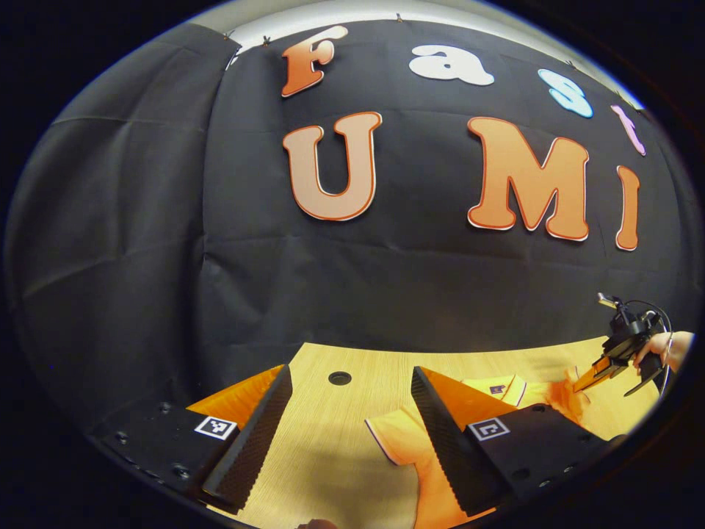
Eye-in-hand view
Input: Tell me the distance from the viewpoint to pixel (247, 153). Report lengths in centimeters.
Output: I'd say 53.1cm.
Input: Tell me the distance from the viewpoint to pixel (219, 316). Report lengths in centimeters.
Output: I'd say 60.5cm.
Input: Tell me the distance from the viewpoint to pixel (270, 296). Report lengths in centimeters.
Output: I'd say 61.9cm.
